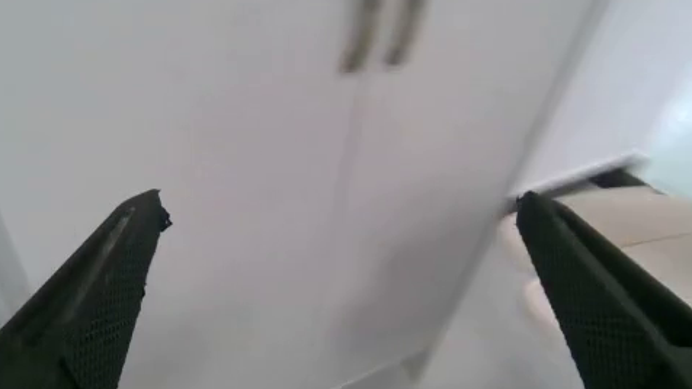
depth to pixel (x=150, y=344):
42 cm
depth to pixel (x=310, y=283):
51 cm
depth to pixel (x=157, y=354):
43 cm
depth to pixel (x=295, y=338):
57 cm
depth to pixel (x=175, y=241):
37 cm
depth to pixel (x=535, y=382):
95 cm
